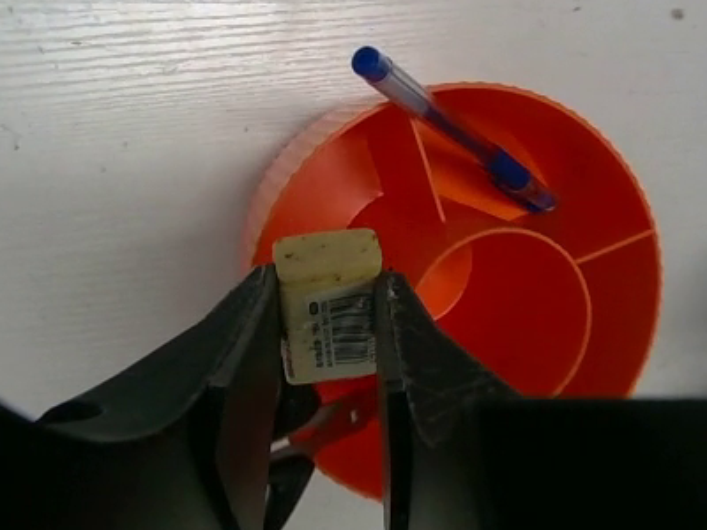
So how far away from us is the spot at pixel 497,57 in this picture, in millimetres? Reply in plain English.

From where the picture was taken, the spot at pixel 497,57 is about 316 millimetres away.

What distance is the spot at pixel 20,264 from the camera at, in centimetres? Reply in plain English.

The spot at pixel 20,264 sits 29.1 centimetres from the camera.

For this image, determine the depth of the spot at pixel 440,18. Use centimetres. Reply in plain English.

From the lens, the spot at pixel 440,18 is about 30.6 centimetres away.

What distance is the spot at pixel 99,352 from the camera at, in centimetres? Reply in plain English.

The distance between the lens and the spot at pixel 99,352 is 30.7 centimetres.

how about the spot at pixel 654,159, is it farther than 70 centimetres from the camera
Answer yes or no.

No.

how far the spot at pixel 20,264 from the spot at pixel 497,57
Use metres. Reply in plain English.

The spot at pixel 20,264 and the spot at pixel 497,57 are 0.229 metres apart.

